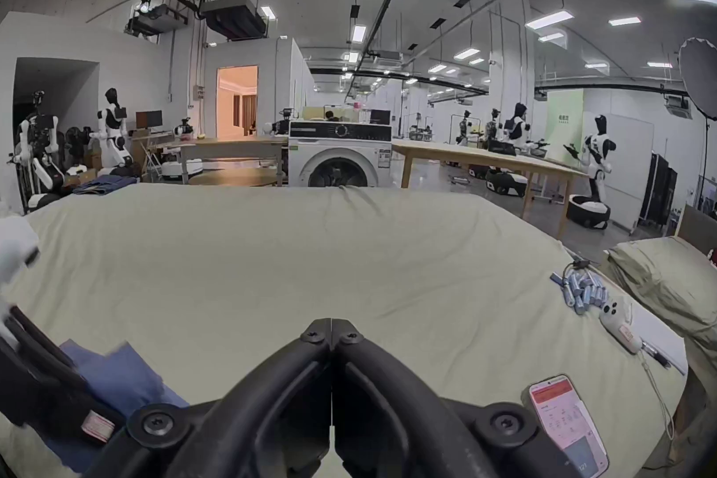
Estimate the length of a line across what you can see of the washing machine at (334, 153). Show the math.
Actual span ≈ 57.9 cm
Edges: (288, 153), (390, 155)
Span in pixels = sqrt((390 - 288)^2 + (155 - 153)^2) = 102 px
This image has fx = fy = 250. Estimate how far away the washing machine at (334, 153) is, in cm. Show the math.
Distance from the camera = focal length * actual span / span in pixels = 250 * 57.9 / 102 = 141.9 cm
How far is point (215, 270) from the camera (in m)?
0.42
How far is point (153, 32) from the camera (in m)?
3.96
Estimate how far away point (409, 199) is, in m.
0.90
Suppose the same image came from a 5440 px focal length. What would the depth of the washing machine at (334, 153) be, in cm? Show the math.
Distance from the camera = focal length * actual span / span in pixels = 5440 * 57.9 / 102 = 3088.0 cm
